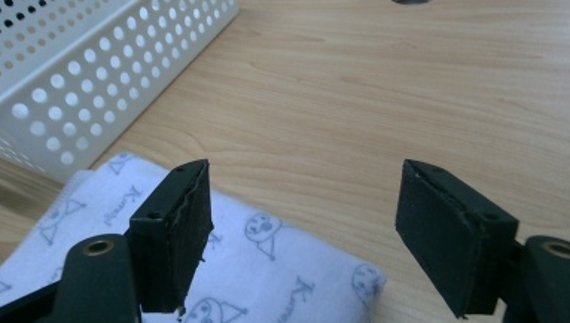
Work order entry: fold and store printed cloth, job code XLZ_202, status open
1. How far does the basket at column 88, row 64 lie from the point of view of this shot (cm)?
22.4
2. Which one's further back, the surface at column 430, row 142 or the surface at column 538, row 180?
surface at column 430, row 142
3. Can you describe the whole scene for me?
A folded pale cloth with a printed pattern lies on a light surface with wood grain, next to a white container with holes in its sides. Two black gripper fingers reach in from the left and right, and part of a dark object shows at the top edge.
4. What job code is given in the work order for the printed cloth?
XLZ_202
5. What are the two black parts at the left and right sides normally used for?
They are gripper fingers, normally used for grasping and holding objects.
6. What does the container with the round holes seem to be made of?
It seems to be made of plastic.
